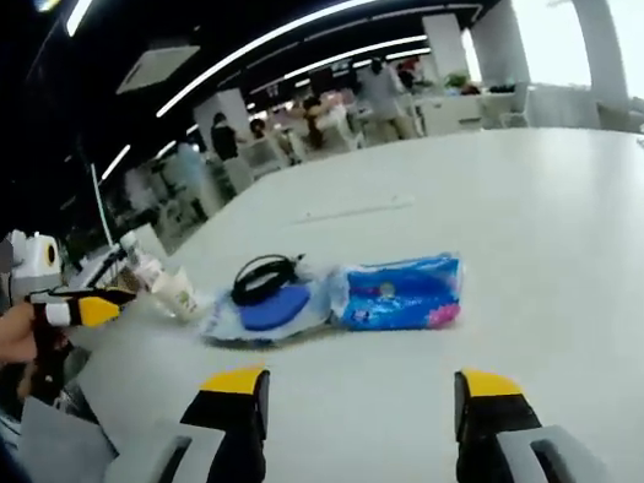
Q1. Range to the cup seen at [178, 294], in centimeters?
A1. 37.5 cm

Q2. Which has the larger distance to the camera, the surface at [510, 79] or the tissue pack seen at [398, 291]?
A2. the surface at [510, 79]

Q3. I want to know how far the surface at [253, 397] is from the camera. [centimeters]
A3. 7.9 cm

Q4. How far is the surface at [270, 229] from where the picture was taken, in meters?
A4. 0.606 m

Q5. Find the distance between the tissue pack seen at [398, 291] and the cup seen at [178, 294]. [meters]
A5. 0.339 m

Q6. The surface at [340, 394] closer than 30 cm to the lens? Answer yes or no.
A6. yes

